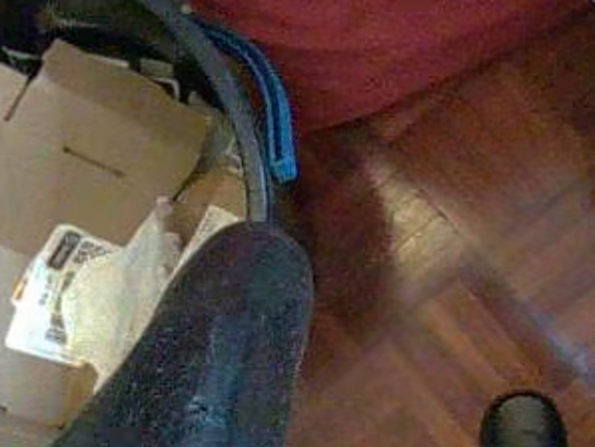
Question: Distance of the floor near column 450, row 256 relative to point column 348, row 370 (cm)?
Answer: Around 12 cm, point to point.

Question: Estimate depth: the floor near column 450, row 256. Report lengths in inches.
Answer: Depth: 25 in.

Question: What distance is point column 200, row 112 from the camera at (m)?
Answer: Approximately 0.53 m.

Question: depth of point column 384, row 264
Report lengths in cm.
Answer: Looks like 65 cm.

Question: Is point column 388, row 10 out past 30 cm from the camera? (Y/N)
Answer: Y

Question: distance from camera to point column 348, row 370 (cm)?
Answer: 65 cm or so.

